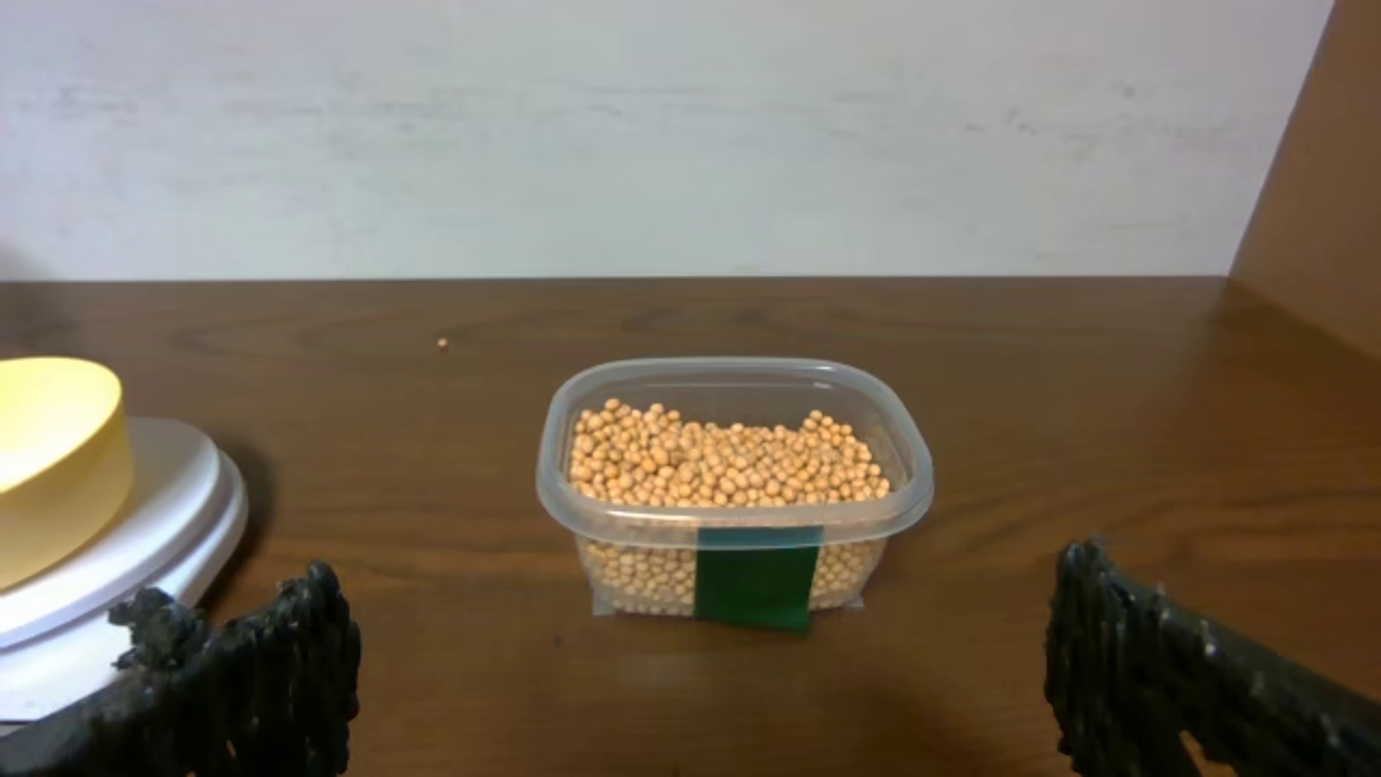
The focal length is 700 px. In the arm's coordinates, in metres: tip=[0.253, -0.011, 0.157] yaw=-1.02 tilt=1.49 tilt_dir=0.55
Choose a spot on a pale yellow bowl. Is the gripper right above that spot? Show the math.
Pale yellow bowl: at (65, 441)
Spot straight below the gripper: below the picture
Error right in the picture: about -0.242 m
Error up in the picture: about 0.159 m
Picture right, in the arm's axes = (cos(yaw), sin(yaw)) = (cos(-1.02), sin(-1.02)) = (0.523, -0.852)
Picture up, in the arm's axes = (-sin(yaw), cos(yaw)) = (0.852, 0.523)
Move = error right * picture right + error up * picture up = -0.242 * (0.523, -0.852) + 0.159 * (0.852, 0.523) = (0.009, 0.289) m
Target = tip + move = (0.253, -0.011) + (0.009, 0.289) = (0.262, 0.278) m
Distance to move = sqrt(0.009^2 + 0.289^2) = 0.289 m
Lined up (within 0.02 m)? 0.289 >= 0.02, so no
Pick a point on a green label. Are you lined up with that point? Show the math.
Green label: at (749, 581)
Spot straight below the gripper: below the picture
Error right in the picture: about 0.026 m
Error up in the picture: about 0.139 m
Picture right, in the arm's axes = (cos(yaw), sin(yaw)) = (cos(-1.02), sin(-1.02)) = (0.523, -0.852)
Picture up, in the arm's axes = (-sin(yaw), cos(yaw)) = (0.852, 0.523)
Move = error right * picture right + error up * picture up = 0.026 * (0.523, -0.852) + 0.139 * (0.852, 0.523) = (0.132, 0.051) m
Target = tip + move = (0.253, -0.011) + (0.132, 0.051) = (0.385, 0.040) m
Distance to move = sqrt(0.132^2 + 0.051^2) = 0.142 m
Lined up (within 0.02 m)? 0.142 >= 0.02, so no
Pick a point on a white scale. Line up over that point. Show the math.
White scale: at (165, 547)
Spot straight below the gripper: below the picture
Error right in the picture: about -0.214 m
Error up in the picture: about 0.151 m
Picture right, in the arm's axes = (cos(yaw), sin(yaw)) = (cos(-1.02), sin(-1.02)) = (0.523, -0.852)
Picture up, in the arm's axes = (-sin(yaw), cos(yaw)) = (0.852, 0.523)
Move = error right * picture right + error up * picture up = -0.214 * (0.523, -0.852) + 0.151 * (0.852, 0.523) = (0.017, 0.261) m
Target = tip + move = (0.253, -0.011) + (0.017, 0.261) = (0.270, 0.250) m
Distance to move = sqrt(0.017^2 + 0.261^2) = 0.262 m
Lined up before the move (within 0.02 m)? 0.262 >= 0.02, so no
